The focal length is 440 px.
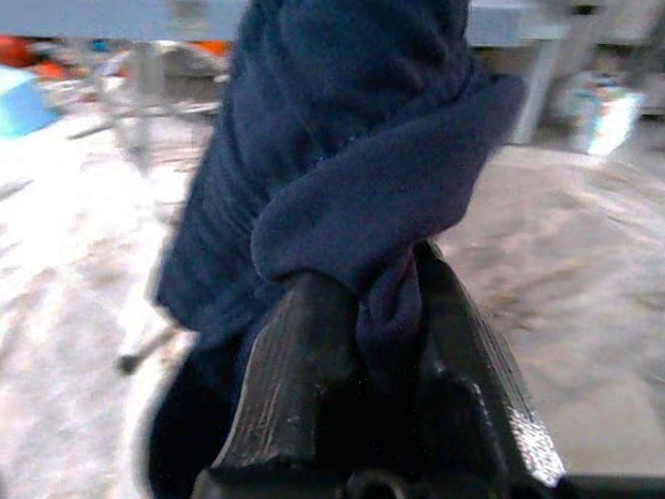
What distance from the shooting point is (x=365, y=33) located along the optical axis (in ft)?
0.24

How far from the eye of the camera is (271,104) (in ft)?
0.29

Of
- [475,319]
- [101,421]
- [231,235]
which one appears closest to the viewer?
[475,319]

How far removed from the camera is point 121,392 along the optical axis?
0.88m

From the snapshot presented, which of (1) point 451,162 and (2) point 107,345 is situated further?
(2) point 107,345

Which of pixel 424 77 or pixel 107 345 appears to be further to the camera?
pixel 107 345

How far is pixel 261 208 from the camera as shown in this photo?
102mm

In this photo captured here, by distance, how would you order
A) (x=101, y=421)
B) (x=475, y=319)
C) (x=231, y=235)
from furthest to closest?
(x=101, y=421), (x=231, y=235), (x=475, y=319)

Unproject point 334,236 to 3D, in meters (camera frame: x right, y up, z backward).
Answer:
(0.000, 0.002, -0.070)

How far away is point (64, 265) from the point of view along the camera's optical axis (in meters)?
1.13

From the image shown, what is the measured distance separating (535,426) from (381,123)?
0.05 metres

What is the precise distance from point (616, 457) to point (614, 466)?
0.02 m

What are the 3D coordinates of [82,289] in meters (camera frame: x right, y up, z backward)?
(-0.612, -0.097, -1.072)

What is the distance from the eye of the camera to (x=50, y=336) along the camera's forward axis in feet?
3.18

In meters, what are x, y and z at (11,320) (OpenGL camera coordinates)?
(-0.728, -0.160, -0.998)

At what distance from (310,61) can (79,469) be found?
92.4cm

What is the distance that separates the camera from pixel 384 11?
0.238ft

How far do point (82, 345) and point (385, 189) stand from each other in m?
1.07

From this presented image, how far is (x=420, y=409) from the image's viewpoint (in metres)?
0.06

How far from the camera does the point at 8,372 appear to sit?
90.3 cm

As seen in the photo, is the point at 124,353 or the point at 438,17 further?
the point at 124,353

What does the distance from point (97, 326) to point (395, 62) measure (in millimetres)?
1086

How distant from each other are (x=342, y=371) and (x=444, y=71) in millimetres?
54
